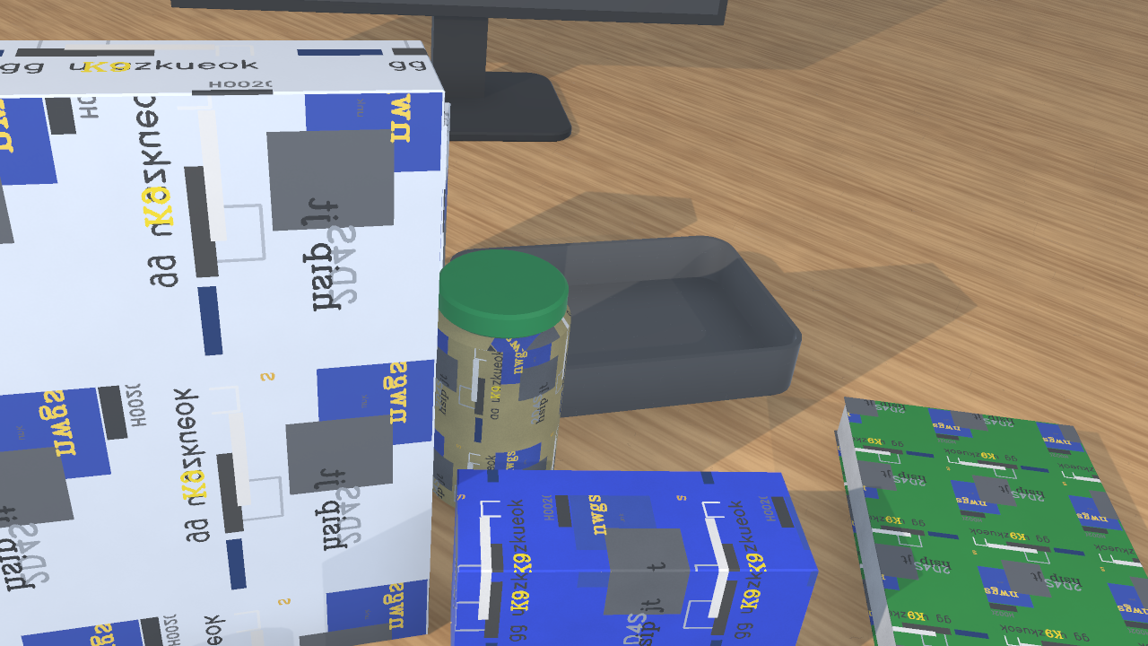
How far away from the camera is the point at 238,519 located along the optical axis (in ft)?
1.576

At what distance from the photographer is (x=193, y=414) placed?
0.443m

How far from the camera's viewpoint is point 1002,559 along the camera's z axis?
603 mm

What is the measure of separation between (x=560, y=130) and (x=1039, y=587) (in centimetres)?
66.4

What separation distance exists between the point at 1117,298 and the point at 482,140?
1.973ft

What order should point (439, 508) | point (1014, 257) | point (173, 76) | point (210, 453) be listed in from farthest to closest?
point (1014, 257) → point (439, 508) → point (210, 453) → point (173, 76)

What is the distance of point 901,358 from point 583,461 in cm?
28.5

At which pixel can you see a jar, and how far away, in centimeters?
[499, 365], 56.7 centimeters

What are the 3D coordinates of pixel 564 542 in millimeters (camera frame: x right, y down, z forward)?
(-4, 100, 489)

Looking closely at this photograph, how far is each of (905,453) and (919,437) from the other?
0.022 metres

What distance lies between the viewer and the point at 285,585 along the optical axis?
0.510 m

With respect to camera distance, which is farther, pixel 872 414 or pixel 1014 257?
pixel 1014 257

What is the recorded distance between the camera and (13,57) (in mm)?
381

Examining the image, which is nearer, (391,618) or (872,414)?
(391,618)

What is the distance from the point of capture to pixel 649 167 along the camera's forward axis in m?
1.062

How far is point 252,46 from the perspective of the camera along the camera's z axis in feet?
1.355

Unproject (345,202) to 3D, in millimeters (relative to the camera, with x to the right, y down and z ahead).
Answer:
(-87, -46, 409)

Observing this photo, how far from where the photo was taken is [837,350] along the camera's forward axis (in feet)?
2.689

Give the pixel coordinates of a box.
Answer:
(627, 559)
